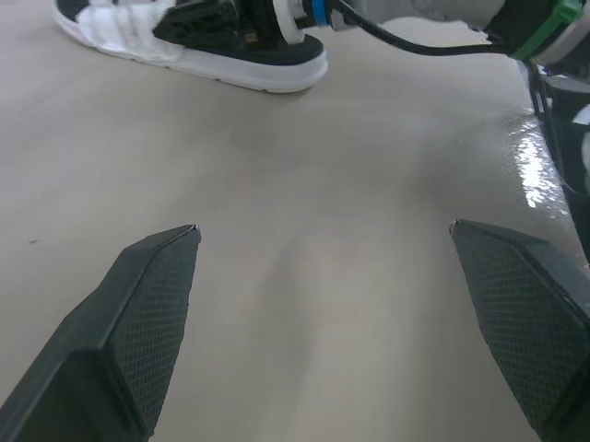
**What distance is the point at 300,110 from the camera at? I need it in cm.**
27.0

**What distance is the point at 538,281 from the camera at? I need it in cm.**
6.5

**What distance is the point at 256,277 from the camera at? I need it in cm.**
17.4

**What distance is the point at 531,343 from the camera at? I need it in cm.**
6.7

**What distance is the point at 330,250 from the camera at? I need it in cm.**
19.4

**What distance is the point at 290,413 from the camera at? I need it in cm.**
13.4

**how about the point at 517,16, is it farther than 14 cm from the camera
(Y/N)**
Y.

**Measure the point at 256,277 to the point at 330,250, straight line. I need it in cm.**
4.4

